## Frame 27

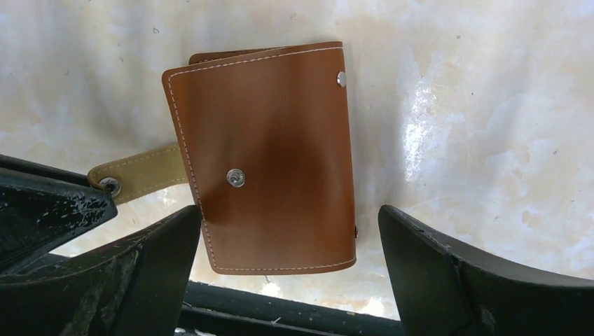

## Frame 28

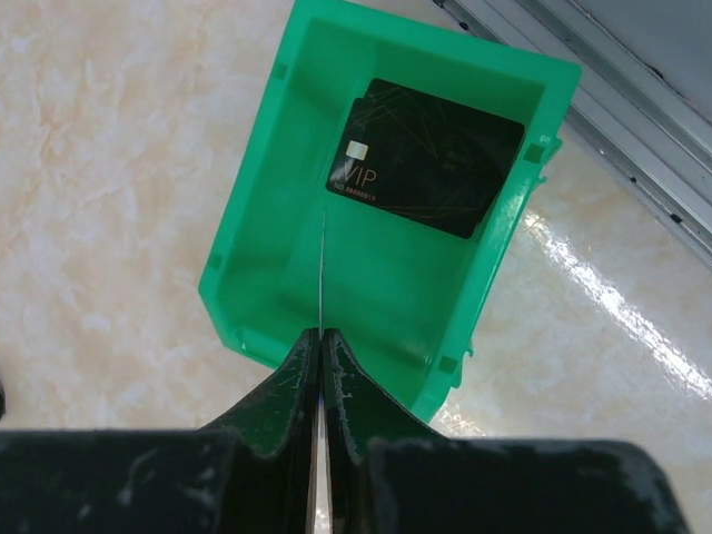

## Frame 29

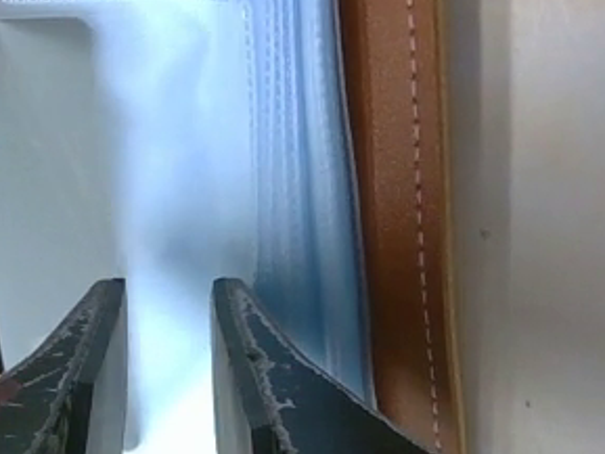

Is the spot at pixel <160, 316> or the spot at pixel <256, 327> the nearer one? spot at pixel <256, 327>
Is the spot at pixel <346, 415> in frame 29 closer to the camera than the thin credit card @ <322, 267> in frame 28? Yes
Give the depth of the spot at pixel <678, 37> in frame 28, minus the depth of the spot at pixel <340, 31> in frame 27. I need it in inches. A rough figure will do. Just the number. 6
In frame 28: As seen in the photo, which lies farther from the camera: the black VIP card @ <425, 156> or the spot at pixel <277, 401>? black VIP card @ <425, 156>
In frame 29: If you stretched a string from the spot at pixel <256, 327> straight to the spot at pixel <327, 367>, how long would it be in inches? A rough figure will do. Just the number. 1
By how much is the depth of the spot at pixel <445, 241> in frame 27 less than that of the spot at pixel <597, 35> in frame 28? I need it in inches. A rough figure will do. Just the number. 8
